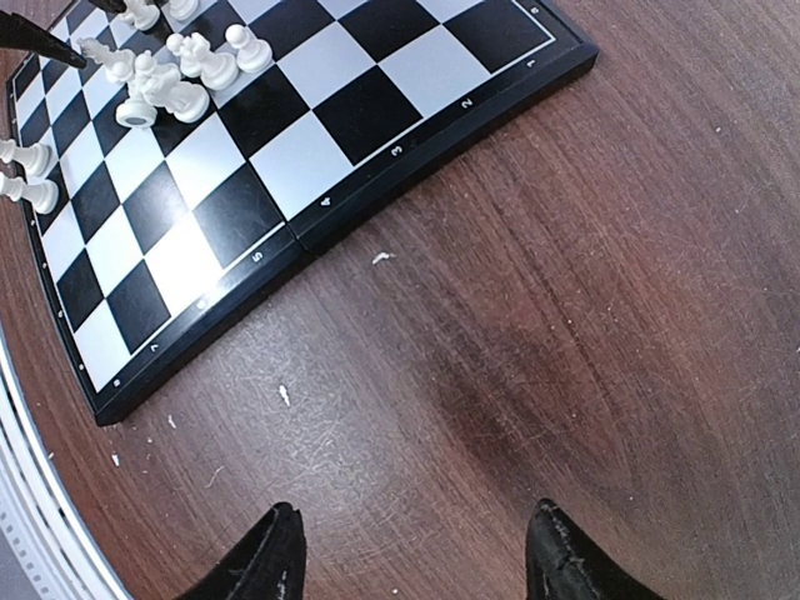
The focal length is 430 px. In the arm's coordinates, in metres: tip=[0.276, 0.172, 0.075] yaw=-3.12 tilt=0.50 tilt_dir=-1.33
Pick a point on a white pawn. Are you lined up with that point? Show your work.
White pawn: at (254, 53)
Spot straight below the gripper: (433, 449)
Offset right in the picture: about -0.068 m
Offset up in the picture: about 0.164 m
Picture right, in the arm's axes = (cos(yaw), sin(yaw)) = (cos(-3.12), sin(-3.12)) = (-1.000, -0.022)
Picture up, in the arm's axes = (-sin(yaw), cos(yaw)) = (0.022, -1.000)
Move = offset right * picture right + offset up * picture up = -0.068 * (-1.000, -0.022) + 0.164 * (0.022, -1.000) = (0.072, -0.163) m
Goal = tip + move = (0.276, 0.172) + (0.072, -0.163) = (0.348, 0.009) m
Distance to move = sqrt(0.072^2 + (-0.163)^2) = 0.178 m
Lined up (within 0.02 m)? 0.178 >= 0.02, so no
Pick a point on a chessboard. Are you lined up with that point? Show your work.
Chessboard: at (181, 221)
Spot straight below the gripper: (433, 449)
Offset right in the picture: about -0.101 m
Offset up in the picture: about 0.093 m
Picture right, in the arm's axes = (cos(yaw), sin(yaw)) = (cos(-3.12), sin(-3.12)) = (-1.000, -0.022)
Picture up, in the arm's axes = (-sin(yaw), cos(yaw)) = (0.022, -1.000)
Move = offset right * picture right + offset up * picture up = -0.101 * (-1.000, -0.022) + 0.093 * (0.022, -1.000) = (0.103, -0.091) m
Goal = tip + move = (0.276, 0.172) + (0.103, -0.091) = (0.379, 0.081) m
Distance to move = sqrt(0.103^2 + (-0.091)^2) = 0.137 m
Lined up (within 0.02 m)? 0.137 >= 0.02, so no
